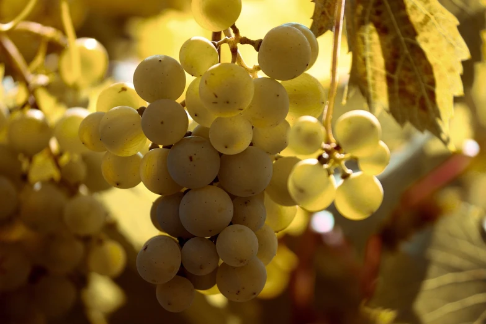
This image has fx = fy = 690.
In reality, the grape at pixel 284,53 is 1.6 cm wide.
Measured from the camera, the grape at pixel 284,53 is 21.4 cm away.
